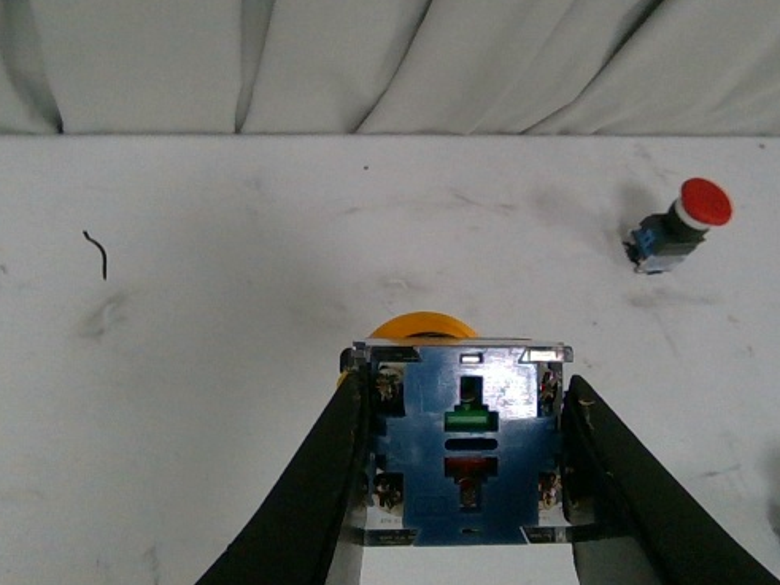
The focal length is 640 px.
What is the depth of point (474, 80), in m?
0.400
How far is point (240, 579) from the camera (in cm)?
6.0
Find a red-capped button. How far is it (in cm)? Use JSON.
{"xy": [707, 204], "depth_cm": 41.9}
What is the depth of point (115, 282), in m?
0.357
